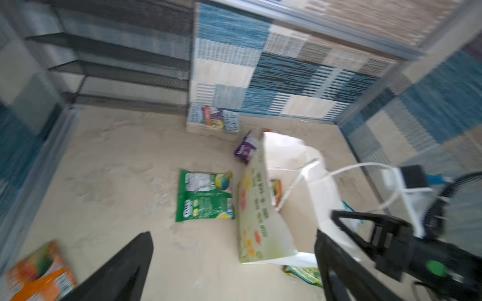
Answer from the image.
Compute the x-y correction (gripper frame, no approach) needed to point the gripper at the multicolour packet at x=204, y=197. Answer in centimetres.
7.3 cm to the left, 25.9 cm down

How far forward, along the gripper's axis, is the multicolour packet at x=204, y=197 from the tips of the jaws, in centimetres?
31.9 cm

